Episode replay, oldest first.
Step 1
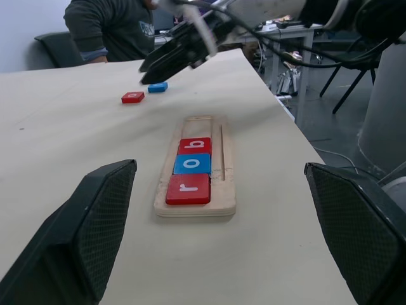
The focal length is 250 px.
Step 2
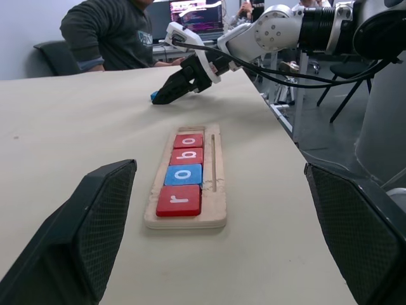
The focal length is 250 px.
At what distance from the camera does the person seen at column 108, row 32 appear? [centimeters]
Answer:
The z-distance from the camera to the person seen at column 108, row 32 is 99.6 centimetres.
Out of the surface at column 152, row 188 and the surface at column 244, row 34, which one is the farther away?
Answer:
Of the surface at column 152, row 188 and the surface at column 244, row 34, the one sitting further away is the surface at column 244, row 34.
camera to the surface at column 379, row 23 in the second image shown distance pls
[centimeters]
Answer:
The depth at the surface at column 379, row 23 in the second image shown is 27.0 centimetres.
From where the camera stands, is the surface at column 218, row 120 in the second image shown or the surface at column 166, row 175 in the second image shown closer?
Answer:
Of the surface at column 218, row 120 in the second image shown and the surface at column 166, row 175 in the second image shown, the camera is closer to the surface at column 166, row 175 in the second image shown.
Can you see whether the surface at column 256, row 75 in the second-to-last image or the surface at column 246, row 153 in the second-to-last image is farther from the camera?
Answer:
Between the surface at column 256, row 75 in the second-to-last image and the surface at column 246, row 153 in the second-to-last image, the object deeper in the scene is the surface at column 256, row 75 in the second-to-last image.
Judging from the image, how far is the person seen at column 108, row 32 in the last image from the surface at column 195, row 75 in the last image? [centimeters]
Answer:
As the crow flies, the person seen at column 108, row 32 in the last image to the surface at column 195, row 75 in the last image is 78.3 centimetres.
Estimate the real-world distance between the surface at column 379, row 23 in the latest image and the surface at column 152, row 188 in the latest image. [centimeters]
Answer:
The surface at column 379, row 23 in the latest image and the surface at column 152, row 188 in the latest image are 29.5 centimetres apart.
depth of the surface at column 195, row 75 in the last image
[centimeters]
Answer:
The distance from the camera to the surface at column 195, row 75 in the last image is 40.3 centimetres.
